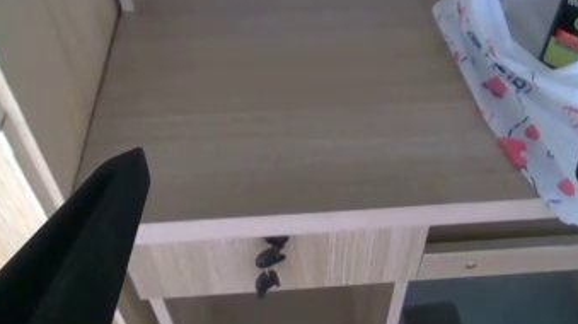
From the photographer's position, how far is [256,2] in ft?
2.289

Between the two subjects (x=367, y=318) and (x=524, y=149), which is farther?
(x=367, y=318)

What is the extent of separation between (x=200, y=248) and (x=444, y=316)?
30.80 inches

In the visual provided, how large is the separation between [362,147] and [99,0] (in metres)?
0.329

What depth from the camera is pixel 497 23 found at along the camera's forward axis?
52.4 centimetres

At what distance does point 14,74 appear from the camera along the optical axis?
1.322 ft

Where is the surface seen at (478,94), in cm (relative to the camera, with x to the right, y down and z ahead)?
(19.2, -6.8, 56.5)

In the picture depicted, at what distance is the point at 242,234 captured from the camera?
0.487 meters

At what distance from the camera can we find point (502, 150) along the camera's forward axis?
526 mm

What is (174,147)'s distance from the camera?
536 mm

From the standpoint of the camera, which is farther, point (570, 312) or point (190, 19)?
point (570, 312)

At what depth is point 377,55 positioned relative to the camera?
0.626m

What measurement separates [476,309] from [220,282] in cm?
77.3

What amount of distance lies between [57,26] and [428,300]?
93.5 centimetres

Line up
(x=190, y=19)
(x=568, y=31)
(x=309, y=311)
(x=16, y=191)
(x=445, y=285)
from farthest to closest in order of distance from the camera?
(x=445, y=285)
(x=309, y=311)
(x=190, y=19)
(x=568, y=31)
(x=16, y=191)

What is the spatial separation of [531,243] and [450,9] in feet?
0.886

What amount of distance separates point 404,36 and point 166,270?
371 millimetres

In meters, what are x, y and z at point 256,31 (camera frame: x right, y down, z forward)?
(-0.037, -0.151, 0.660)

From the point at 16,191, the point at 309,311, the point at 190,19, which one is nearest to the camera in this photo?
the point at 16,191

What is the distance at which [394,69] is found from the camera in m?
0.609

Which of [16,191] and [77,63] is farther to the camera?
[77,63]

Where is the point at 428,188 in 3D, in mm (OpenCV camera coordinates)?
(125, 24, 496)

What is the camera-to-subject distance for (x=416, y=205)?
48.1 cm
